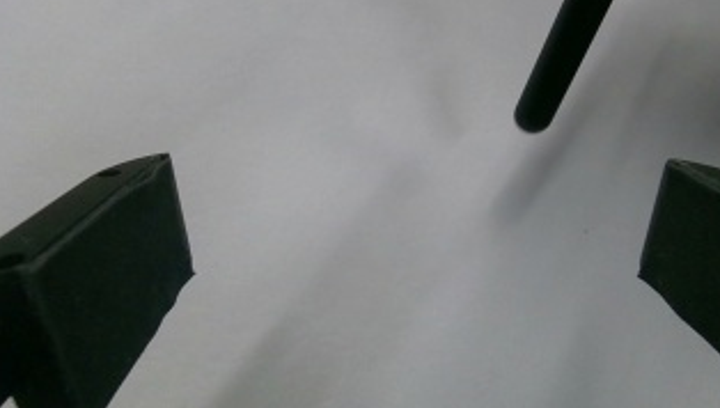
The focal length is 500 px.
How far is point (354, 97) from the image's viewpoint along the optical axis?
0.656 feet

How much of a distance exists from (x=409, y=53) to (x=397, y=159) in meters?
0.06

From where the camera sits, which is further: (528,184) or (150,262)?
(528,184)

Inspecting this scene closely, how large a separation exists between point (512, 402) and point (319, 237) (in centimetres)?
8.2

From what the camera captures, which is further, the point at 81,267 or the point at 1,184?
the point at 1,184

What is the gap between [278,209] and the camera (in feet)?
0.56

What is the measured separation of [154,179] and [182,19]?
0.483 ft

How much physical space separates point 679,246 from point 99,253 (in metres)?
0.09

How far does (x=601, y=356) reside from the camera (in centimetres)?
16.2

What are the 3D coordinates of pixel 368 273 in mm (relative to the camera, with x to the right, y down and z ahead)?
(3, 23, 166)

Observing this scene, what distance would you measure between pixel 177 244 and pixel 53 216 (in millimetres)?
23

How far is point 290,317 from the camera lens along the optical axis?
15.6 cm

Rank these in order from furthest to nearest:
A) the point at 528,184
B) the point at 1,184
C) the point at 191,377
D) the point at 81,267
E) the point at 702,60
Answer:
the point at 702,60, the point at 528,184, the point at 1,184, the point at 191,377, the point at 81,267

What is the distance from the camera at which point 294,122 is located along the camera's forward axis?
0.19 metres

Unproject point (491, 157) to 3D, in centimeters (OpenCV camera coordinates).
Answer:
(5.2, -1.8, 19.5)

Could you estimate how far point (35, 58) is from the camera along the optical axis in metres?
0.19

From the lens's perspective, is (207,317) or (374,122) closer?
(207,317)

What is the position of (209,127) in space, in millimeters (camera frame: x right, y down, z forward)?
(-54, -28, 185)

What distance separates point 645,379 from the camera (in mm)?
160

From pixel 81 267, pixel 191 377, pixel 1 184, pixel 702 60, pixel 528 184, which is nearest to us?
pixel 81 267

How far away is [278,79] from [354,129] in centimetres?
3.7

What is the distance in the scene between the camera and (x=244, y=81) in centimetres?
19.6

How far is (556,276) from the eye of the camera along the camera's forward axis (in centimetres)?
17.4
